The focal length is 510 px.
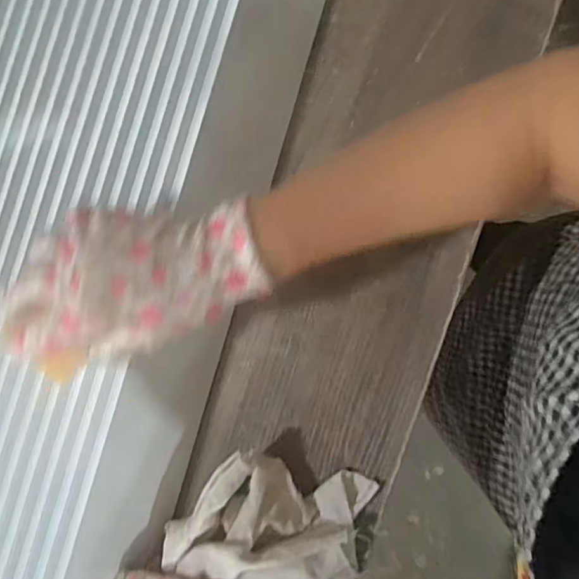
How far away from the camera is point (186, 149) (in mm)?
358

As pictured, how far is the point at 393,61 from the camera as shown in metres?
0.41

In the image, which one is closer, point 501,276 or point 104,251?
point 104,251

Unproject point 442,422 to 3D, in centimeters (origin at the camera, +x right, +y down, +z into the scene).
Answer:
(20.3, 17.0, 73.8)

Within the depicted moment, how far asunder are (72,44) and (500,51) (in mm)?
343

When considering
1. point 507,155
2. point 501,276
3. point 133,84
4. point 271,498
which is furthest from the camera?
point 501,276

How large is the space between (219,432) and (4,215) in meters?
0.25

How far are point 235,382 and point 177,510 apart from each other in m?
0.11

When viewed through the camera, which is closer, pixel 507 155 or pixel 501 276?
pixel 507 155

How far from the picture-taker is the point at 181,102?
357mm

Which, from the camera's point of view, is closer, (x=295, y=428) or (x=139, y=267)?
(x=139, y=267)

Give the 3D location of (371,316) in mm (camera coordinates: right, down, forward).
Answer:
(66, 18, 434)

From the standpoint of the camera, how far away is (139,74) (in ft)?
1.18

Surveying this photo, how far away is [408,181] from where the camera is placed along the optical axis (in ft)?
0.92

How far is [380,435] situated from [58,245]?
0.29m

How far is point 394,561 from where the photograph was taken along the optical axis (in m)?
1.39

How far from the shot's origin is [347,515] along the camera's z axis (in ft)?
1.42

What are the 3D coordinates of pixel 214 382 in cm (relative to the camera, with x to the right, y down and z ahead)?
(-6.5, 7.4, 44.7)

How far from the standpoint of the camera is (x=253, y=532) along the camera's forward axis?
41.4 cm

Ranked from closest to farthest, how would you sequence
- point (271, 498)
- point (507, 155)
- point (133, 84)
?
point (507, 155), point (133, 84), point (271, 498)

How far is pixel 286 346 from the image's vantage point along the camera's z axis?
44.3cm

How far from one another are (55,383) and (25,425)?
3.9cm

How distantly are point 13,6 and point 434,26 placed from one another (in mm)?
344
